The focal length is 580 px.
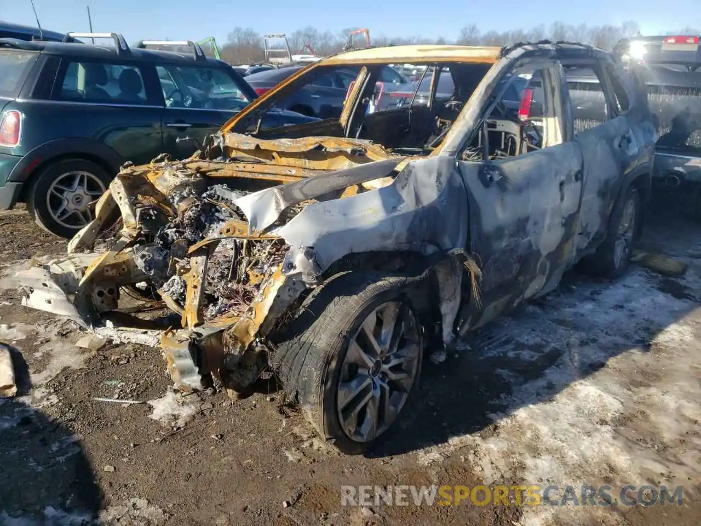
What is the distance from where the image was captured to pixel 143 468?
2.68 metres

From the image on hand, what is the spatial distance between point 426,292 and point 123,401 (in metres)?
1.75

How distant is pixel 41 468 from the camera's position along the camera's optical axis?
2.64 m

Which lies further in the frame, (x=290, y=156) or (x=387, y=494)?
(x=290, y=156)

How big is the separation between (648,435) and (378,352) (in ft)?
4.83

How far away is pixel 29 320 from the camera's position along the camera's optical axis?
13.3 ft

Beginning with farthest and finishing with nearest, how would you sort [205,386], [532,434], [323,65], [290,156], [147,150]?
[147,150]
[323,65]
[290,156]
[532,434]
[205,386]

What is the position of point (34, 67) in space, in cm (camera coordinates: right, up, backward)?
(-292, 180, -541)

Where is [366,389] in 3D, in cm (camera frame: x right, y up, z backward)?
(8, -59, -274)

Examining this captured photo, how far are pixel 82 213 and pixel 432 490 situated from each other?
4.53m

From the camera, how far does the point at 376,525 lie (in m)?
2.40

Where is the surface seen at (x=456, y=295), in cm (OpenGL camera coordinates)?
(56, -17, -309)

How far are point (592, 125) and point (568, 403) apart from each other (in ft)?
9.20

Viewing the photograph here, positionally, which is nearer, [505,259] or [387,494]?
[387,494]

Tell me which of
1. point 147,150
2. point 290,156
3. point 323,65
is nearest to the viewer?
point 290,156

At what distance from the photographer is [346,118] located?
4.70 m

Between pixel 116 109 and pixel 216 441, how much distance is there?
412 cm

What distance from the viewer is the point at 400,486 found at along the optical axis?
8.56ft

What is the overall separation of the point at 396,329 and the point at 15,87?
4.55m

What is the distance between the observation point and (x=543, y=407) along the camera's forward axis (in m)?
3.20

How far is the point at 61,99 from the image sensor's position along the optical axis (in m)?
5.50

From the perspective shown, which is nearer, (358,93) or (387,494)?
(387,494)

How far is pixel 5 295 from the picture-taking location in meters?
4.44
